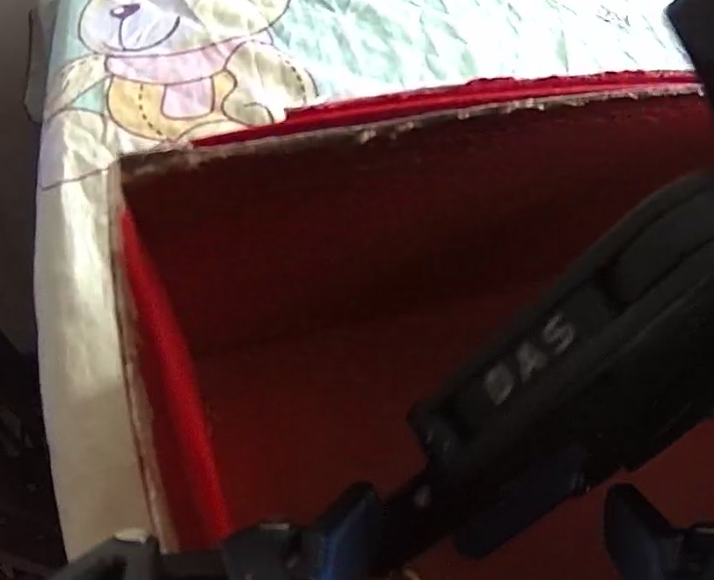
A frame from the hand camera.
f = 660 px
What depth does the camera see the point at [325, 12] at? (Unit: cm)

41.1 centimeters

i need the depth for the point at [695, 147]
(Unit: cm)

23.3 centimeters

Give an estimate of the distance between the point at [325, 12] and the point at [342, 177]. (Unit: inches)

10.3 inches

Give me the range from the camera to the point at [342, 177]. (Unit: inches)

7.8 inches

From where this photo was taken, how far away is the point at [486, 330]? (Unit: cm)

29.5 centimeters

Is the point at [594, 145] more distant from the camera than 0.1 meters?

Yes

